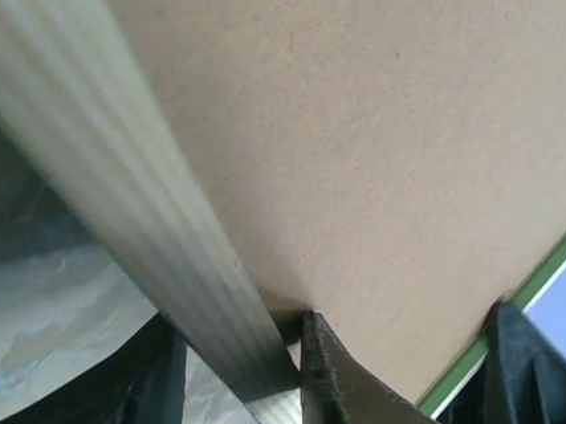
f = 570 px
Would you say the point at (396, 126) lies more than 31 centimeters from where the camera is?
No.
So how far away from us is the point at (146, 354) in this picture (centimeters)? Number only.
10.8
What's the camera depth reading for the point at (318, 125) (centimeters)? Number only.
12.8
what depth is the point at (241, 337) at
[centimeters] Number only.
12.9
